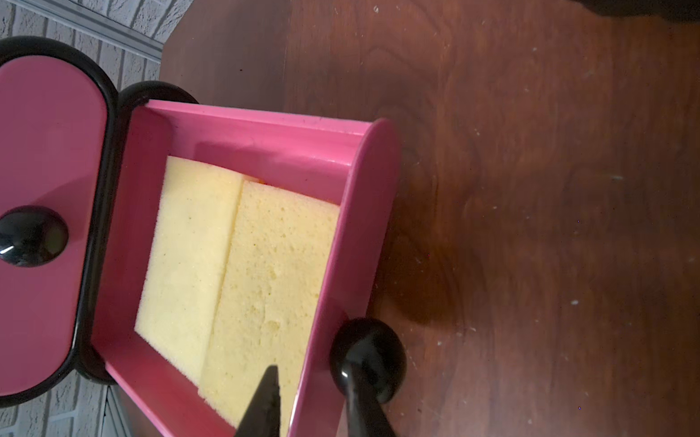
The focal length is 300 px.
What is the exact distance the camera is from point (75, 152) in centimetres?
15.3

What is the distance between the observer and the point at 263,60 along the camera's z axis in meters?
0.284

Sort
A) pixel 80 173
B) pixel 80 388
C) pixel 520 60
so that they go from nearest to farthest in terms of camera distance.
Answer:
pixel 520 60
pixel 80 173
pixel 80 388

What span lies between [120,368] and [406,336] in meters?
0.181

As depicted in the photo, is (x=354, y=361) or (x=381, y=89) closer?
(x=354, y=361)

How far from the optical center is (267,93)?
273 mm

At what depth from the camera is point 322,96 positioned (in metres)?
0.218

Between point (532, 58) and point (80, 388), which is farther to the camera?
point (80, 388)

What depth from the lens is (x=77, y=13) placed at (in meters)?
0.541

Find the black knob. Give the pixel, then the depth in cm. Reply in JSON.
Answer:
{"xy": [367, 360], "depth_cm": 11.1}

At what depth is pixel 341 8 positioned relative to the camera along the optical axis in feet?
0.696

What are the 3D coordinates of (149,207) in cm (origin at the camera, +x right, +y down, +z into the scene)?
(-13.8, -0.7, 19.2)

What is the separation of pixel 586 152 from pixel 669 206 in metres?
0.026

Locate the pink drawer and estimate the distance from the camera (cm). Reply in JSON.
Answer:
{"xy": [361, 207], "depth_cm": 11.5}

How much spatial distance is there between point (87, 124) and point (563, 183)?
0.232m

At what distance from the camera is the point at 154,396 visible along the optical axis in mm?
169

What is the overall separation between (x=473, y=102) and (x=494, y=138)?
0.019 meters

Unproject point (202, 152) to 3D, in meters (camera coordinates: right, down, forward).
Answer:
(-0.104, -0.043, 0.199)

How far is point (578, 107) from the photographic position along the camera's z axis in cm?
11.8
